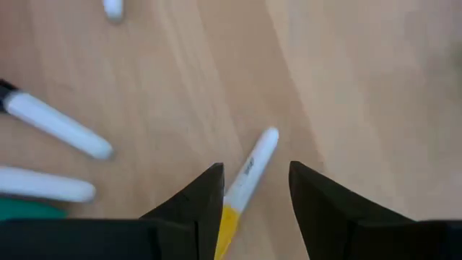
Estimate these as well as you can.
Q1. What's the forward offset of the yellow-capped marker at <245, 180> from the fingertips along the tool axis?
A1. roughly 2 cm

